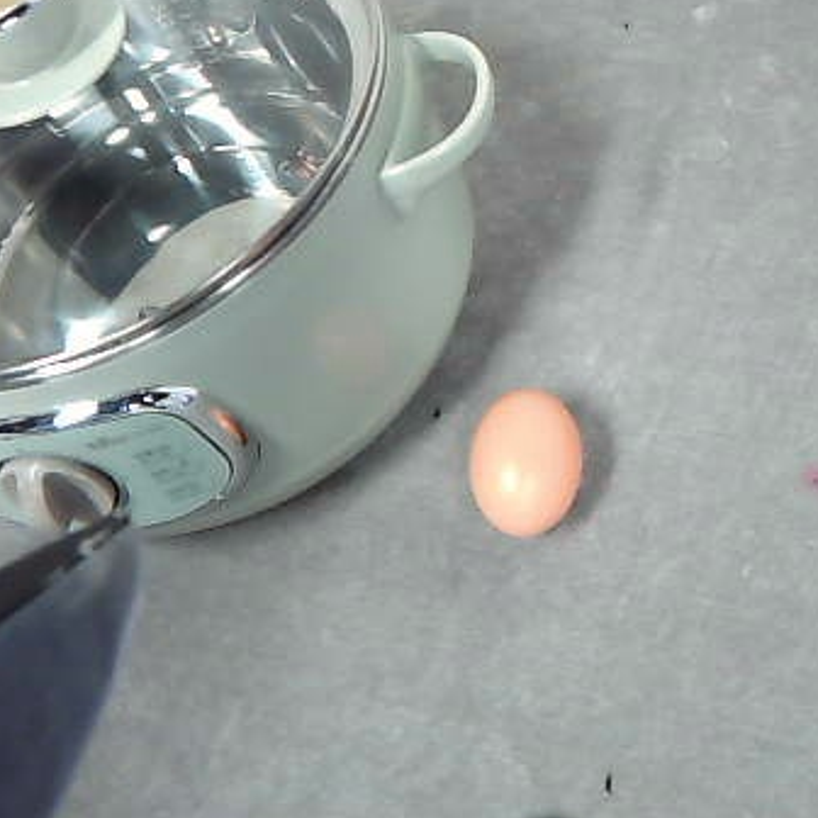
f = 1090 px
Would it be a mistake to say the lid is bigger than the egg near (529, 456)?

no

Which direction, right or left as seen by the camera, moves the lid horizontally farther from the egg near (529, 456)?

left

If the egg near (529, 456) were pushed straight away from the lid, which way would it move from the camera's view, left or right?

right

In the sentence 'the egg near (529, 456) is ___ than the lid', which word makes the sentence false, bigger or smaller?

bigger

Sorting by position in the frame with the lowest in the image listed first, which of the lid or the egg near (529, 456) comes first?

the egg

